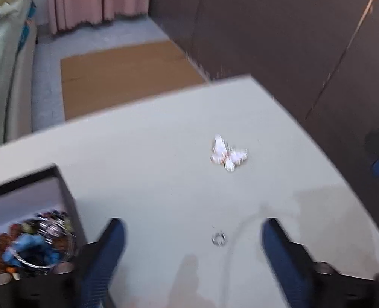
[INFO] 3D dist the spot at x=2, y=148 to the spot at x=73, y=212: 6.2 in
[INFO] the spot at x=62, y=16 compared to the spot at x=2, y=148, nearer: the spot at x=2, y=148
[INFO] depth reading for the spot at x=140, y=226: 7.9 in
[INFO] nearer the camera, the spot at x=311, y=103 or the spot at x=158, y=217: the spot at x=158, y=217
